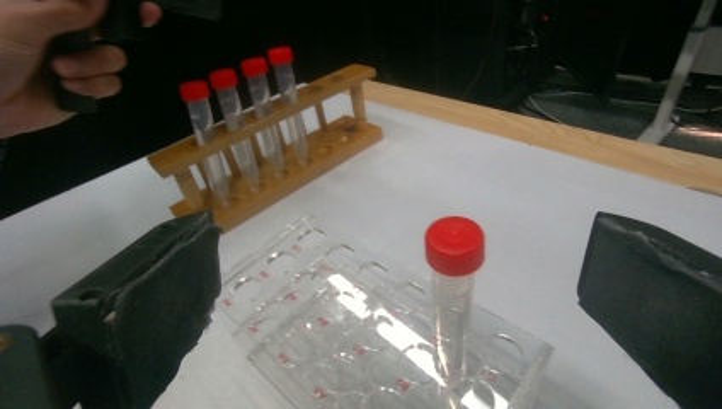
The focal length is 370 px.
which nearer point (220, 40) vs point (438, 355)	point (438, 355)
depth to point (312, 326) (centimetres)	17.5
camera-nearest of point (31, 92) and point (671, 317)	point (671, 317)
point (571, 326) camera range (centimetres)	23.0
